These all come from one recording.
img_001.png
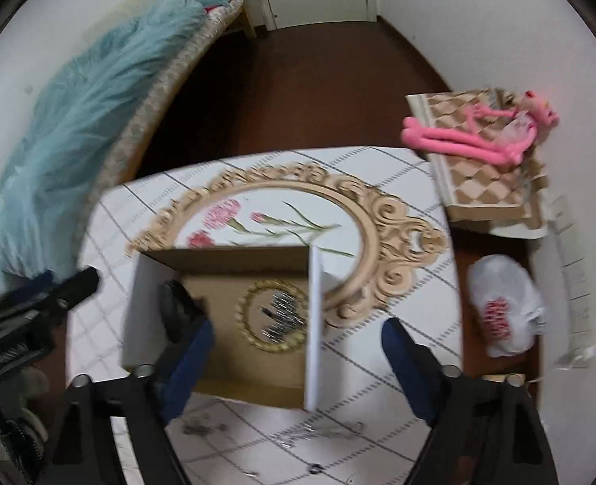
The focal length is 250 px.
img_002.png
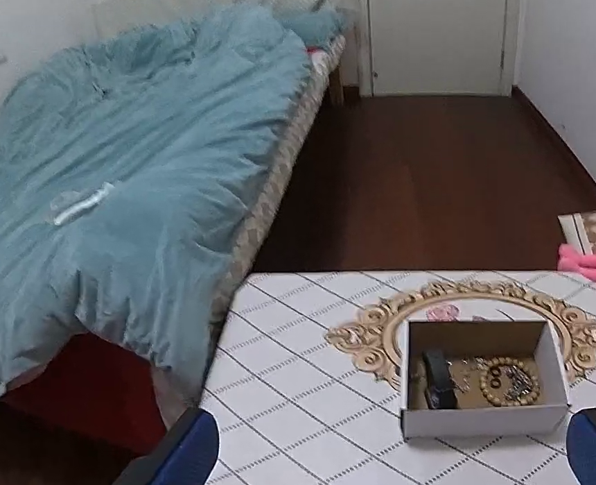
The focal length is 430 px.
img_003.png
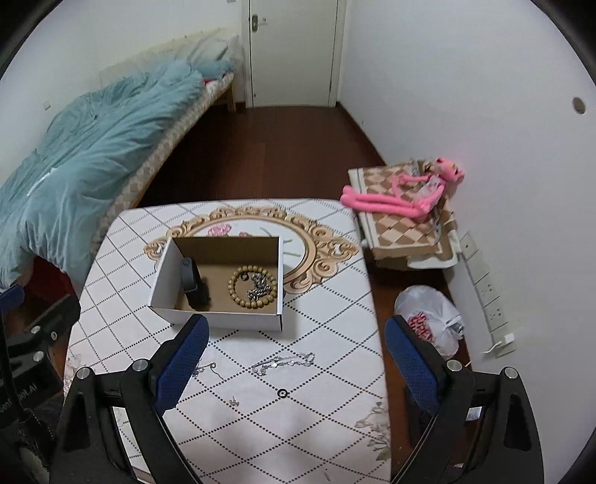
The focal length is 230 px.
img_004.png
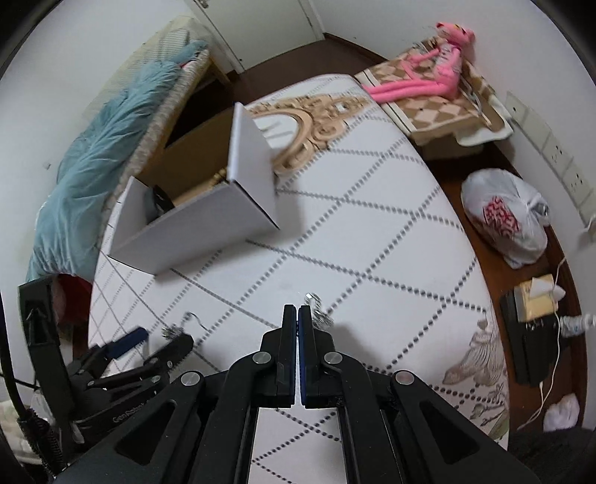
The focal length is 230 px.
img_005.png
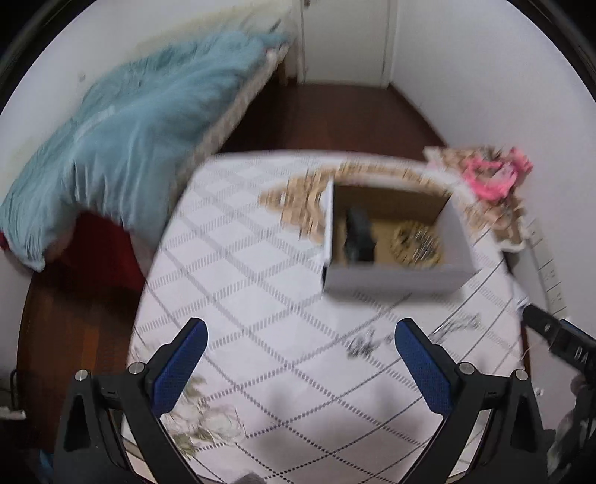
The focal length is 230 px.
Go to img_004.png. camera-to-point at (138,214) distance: 24 cm
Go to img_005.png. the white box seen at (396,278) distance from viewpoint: 22 cm
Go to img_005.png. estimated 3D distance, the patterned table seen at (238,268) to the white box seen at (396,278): 19 cm
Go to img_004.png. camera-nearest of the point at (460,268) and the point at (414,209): The point at (460,268)
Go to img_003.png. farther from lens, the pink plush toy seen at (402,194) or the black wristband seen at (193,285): The pink plush toy
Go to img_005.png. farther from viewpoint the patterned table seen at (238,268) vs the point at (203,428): The patterned table seen at (238,268)
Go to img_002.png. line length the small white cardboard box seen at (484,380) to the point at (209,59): 145 cm
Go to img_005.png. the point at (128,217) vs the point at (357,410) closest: The point at (357,410)
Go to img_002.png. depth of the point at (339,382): 50 cm
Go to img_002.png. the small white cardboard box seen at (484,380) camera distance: 46 cm
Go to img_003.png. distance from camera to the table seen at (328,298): 35 cm
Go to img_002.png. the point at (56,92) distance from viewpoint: 157 cm
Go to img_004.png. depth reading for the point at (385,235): 16 cm
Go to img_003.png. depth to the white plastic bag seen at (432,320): 59 cm
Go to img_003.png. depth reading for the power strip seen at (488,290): 54 cm
